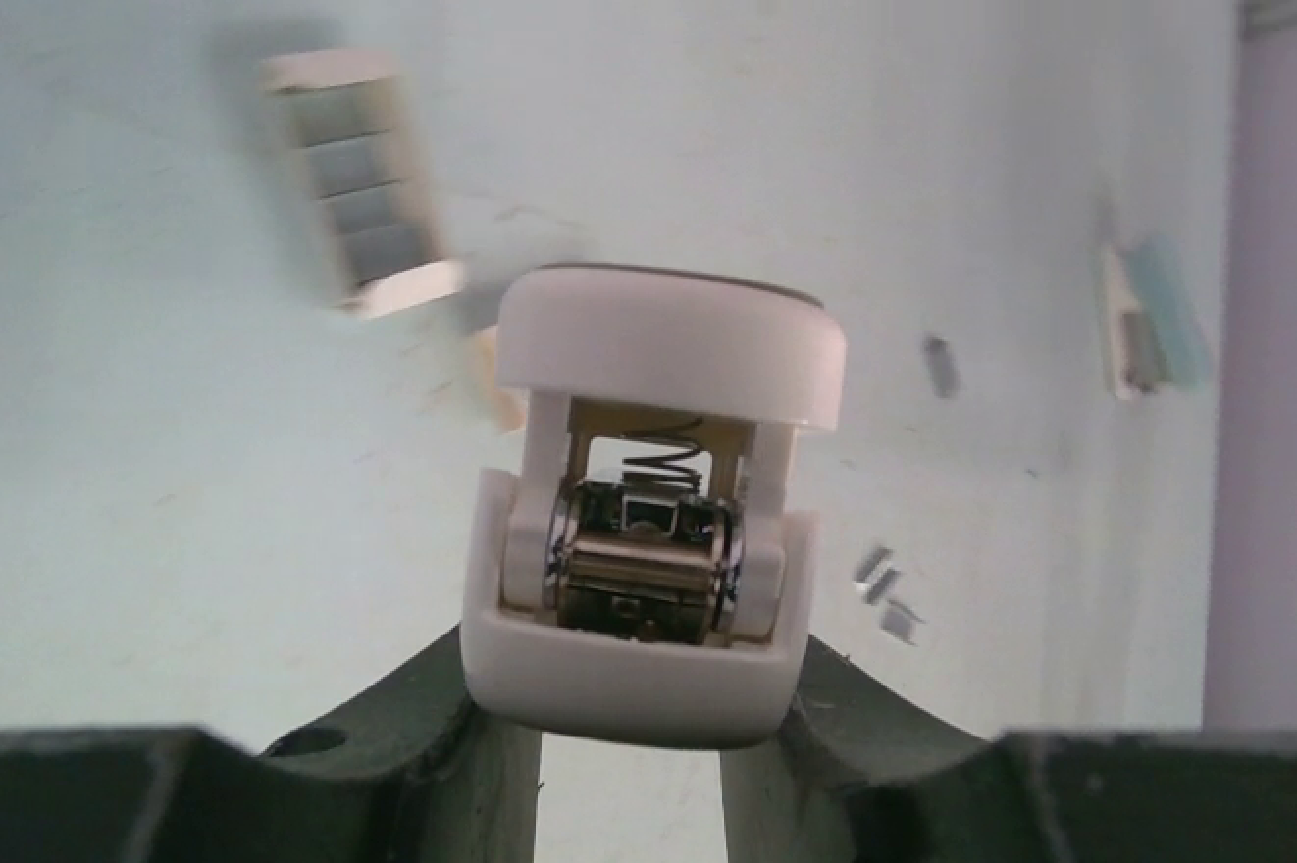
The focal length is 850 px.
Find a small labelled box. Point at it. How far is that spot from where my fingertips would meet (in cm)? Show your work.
Where the fingertips would meet: at (631, 575), depth ≈ 14.9 cm
Small labelled box: at (332, 87), depth ≈ 20.2 cm
Ahead = object depth - fingertip depth = 20.2 - 14.9 = 5.3 cm
Right of the fingertips ≈ -7.3 cm
Down from the fingertips ≈ -11.1 cm
Distance = √(ahead² + right² + down²) = √(5.3² + (-7.3)² + (-11.1)²) = 14.3 cm
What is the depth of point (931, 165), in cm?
41.4
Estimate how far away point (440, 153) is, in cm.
24.0
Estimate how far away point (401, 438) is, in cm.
23.5
